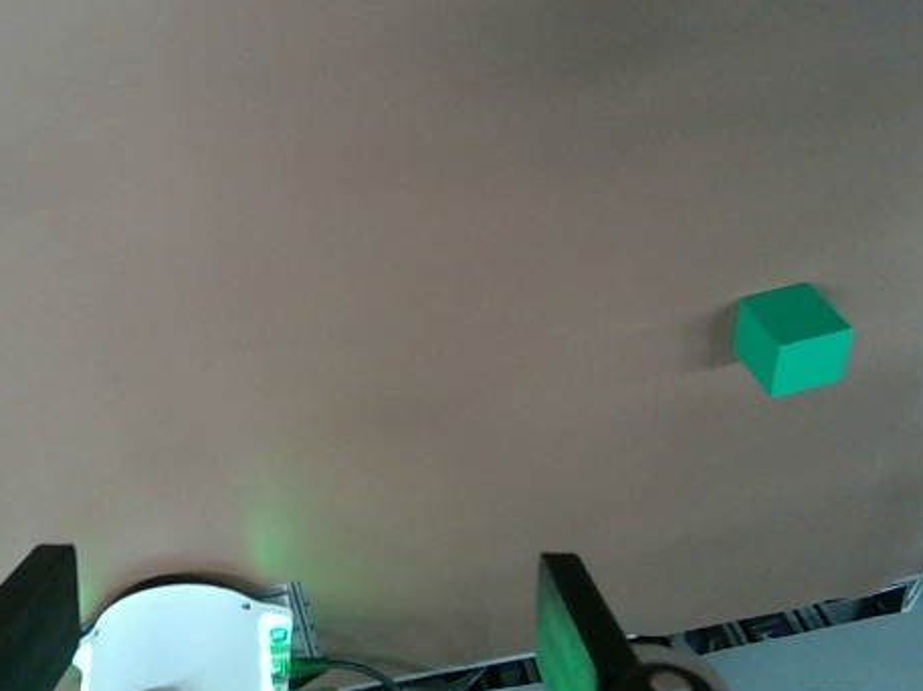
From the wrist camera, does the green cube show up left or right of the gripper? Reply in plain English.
The answer is right.
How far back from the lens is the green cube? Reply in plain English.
Depth: 50 cm.
